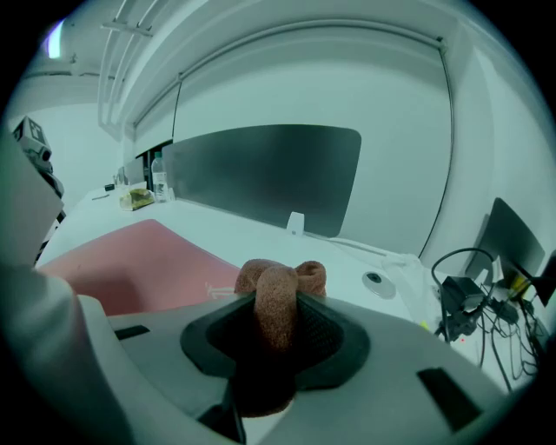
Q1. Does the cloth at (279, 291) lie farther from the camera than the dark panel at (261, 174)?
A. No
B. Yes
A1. A

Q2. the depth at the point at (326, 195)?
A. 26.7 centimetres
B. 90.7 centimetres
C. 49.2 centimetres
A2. A

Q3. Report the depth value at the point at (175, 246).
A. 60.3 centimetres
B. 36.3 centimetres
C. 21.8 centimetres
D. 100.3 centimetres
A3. C

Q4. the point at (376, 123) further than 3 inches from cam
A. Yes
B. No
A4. A

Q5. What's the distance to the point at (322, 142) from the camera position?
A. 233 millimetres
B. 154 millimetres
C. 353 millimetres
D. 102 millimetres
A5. A

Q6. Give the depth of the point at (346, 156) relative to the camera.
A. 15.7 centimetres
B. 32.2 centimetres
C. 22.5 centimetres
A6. C

